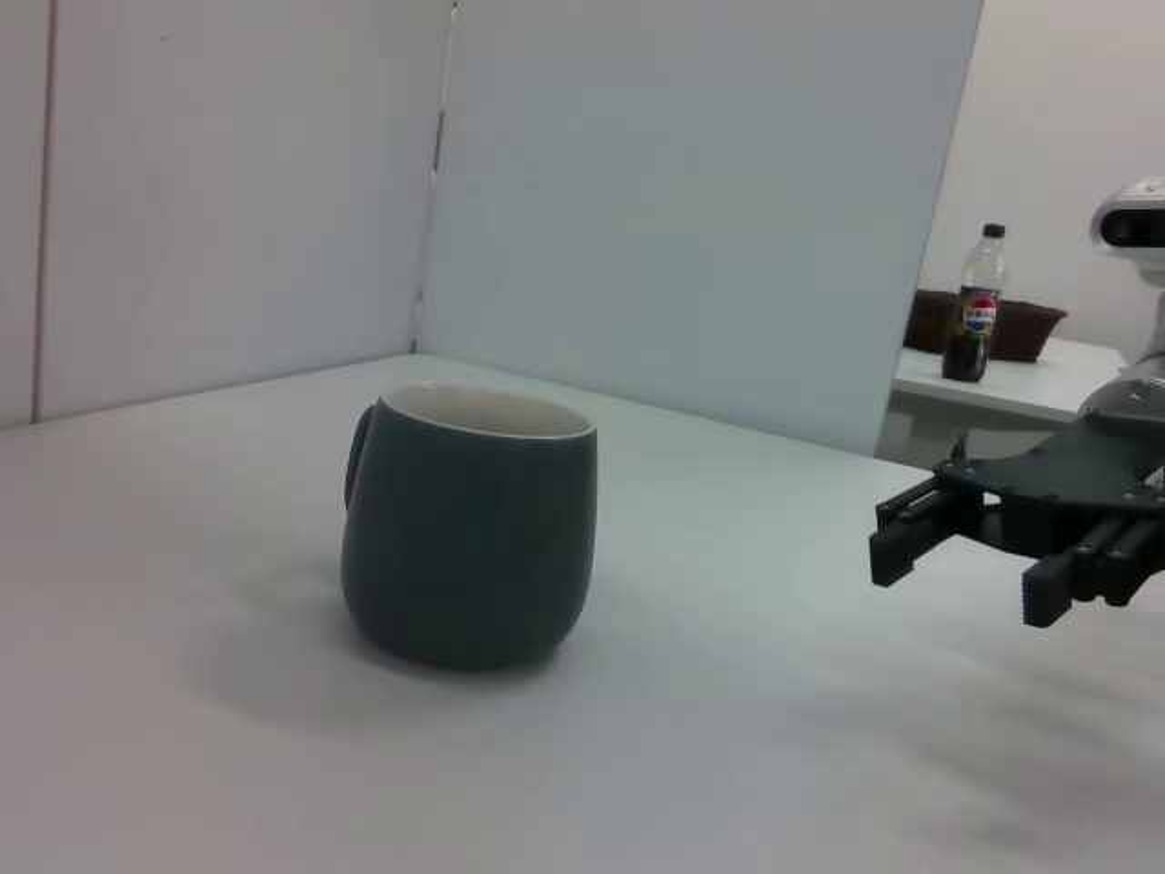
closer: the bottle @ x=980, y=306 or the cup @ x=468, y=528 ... cup
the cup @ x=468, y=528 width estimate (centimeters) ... 9.1
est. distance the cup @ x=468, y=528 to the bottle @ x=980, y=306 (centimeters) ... 146.6
